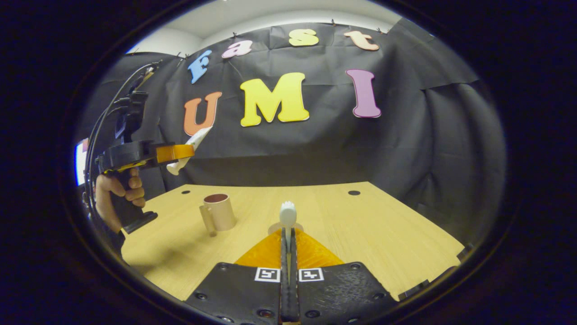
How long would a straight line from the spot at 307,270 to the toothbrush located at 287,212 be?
7.1 cm
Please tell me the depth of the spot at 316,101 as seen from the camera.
63.8 cm
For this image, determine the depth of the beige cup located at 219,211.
31.9 cm
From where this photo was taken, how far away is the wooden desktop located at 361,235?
28.8 cm
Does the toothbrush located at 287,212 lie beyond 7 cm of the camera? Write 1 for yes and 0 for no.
1
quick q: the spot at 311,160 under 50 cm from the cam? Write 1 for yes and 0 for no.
0
